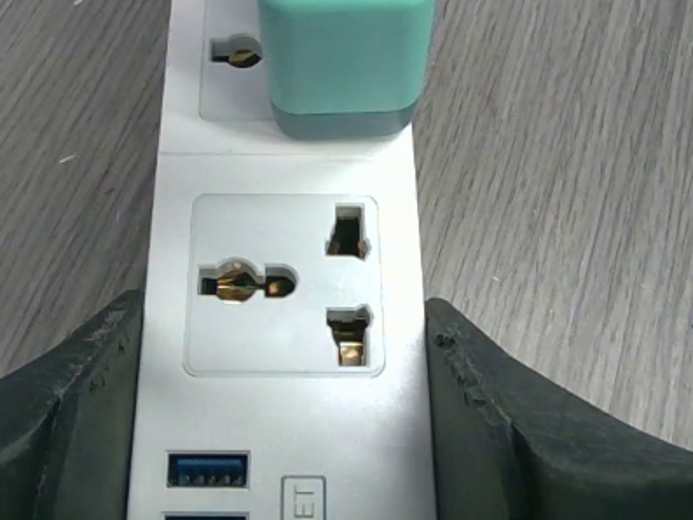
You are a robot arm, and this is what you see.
Prompt: Distance of the spot at x=468, y=283 from the lens?
Response: 167 millimetres

Prompt: Distance of the spot at x=402, y=157 from the lens?
Response: 140 millimetres

Prompt: Distance of the spot at x=208, y=499 from the lens?
Response: 117 millimetres

Prompt: Distance of the spot at x=220, y=21 from the lens?
Response: 147 millimetres

Prompt: Distance of the spot at x=433, y=358 from the lens?
Response: 126 millimetres

Prompt: Distance of the spot at x=383, y=503 from the lens?
Response: 119 millimetres

Prompt: what depth is the spot at x=594, y=205 at
Response: 177 millimetres

